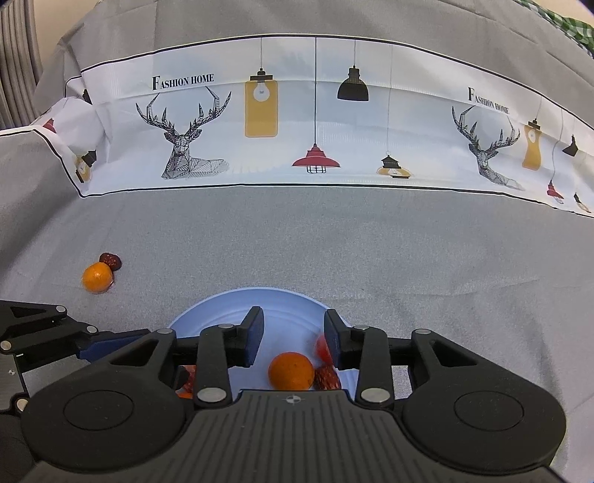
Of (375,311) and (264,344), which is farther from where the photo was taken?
(375,311)

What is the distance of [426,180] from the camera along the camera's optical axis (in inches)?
17.43

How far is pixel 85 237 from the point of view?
35.0cm

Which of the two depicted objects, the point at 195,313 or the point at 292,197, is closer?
the point at 195,313

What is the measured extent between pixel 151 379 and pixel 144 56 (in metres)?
0.600

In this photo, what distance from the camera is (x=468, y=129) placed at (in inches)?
17.69

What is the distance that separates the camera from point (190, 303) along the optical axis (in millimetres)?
286

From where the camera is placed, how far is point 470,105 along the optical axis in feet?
1.376

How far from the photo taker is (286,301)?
0.268 metres

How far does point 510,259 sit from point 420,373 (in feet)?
1.240

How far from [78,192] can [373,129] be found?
58.4 cm

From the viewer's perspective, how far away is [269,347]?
9.84 inches

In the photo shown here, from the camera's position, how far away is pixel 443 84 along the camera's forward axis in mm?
408

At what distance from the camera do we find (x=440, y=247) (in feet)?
1.110

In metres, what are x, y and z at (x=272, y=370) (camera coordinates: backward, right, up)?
(-0.215, -0.018, -0.100)

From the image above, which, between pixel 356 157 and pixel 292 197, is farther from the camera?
pixel 356 157

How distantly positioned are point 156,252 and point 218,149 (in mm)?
246

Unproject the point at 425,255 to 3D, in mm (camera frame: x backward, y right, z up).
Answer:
(-330, 169, -7)

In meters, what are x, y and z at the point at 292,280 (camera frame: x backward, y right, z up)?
(-0.308, -0.002, -0.033)

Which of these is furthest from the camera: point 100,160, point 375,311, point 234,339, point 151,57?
point 100,160

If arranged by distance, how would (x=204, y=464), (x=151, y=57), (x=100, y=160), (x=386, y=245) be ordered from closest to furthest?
1. (x=204, y=464)
2. (x=386, y=245)
3. (x=151, y=57)
4. (x=100, y=160)

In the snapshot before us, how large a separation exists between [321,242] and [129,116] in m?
0.460

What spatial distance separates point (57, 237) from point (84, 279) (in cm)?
17.6
